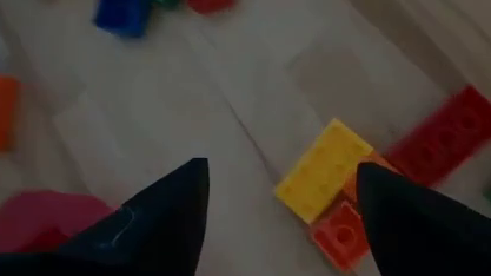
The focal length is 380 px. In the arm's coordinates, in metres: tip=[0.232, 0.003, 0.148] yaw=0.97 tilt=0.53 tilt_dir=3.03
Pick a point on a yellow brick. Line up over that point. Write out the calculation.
Yellow brick: pixel (323, 169)
Spot straight below the gripper: (326, 160)
Gap right in the picture ≈ -0.002 m
Gap up in the picture ≈ -0.006 m
Picture right, in the arm's axes = (cos(yaw), sin(yaw)) = (cos(0.97), sin(0.97)) = (0.565, 0.825)
Picture up, in the arm's axes = (-sin(yaw), cos(yaw)) = (-0.825, 0.565)
Move = gap right × picture right + gap up × picture up = -0.002 × (0.565, 0.825) + (-0.006) × (-0.825, 0.565) = (0.004, -0.005) m
Target = tip + move = (0.232, 0.003) + (0.004, -0.005) = (0.236, -0.002) m
Length of the move = √(0.004² + (-0.005)²) = 0.006 m
Lined up already (within 0.02 m)? 0.006 < 0.02, so yes
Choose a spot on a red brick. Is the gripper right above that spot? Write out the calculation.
Red brick: pixel (448, 135)
Spot straight below the gripper: (326, 160)
Gap right in the picture ≈ 0.073 m
Gap up in the picture ≈ 0.016 m
Picture right, in the arm's axes = (cos(yaw), sin(yaw)) = (cos(0.97), sin(0.97)) = (0.565, 0.825)
Picture up, in the arm's axes = (-sin(yaw), cos(yaw)) = (-0.825, 0.565)
Move = gap right × picture right + gap up × picture up = 0.073 × (0.565, 0.825) + 0.016 × (-0.825, 0.565) = (0.028, 0.069) m
Target = tip + move = (0.232, 0.003) + (0.028, 0.069) = (0.260, 0.072) m
Length of the move = √(0.028² + 0.069²) = 0.074 m
Lined up (within 0.02 m)? 0.074 ≥ 0.02, so no
